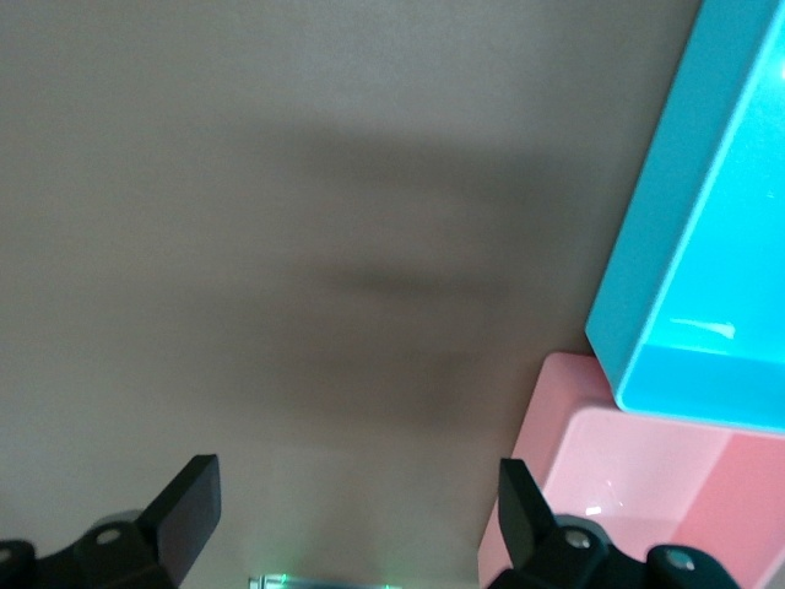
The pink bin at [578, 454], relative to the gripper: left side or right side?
right
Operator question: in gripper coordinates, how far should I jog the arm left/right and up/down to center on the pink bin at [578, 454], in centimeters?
right by 20.8 and down by 14.7
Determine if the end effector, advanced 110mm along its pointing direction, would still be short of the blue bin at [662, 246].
yes
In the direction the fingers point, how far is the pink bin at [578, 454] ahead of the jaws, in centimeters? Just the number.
32.1
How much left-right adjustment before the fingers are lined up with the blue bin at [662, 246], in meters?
right by 0.199
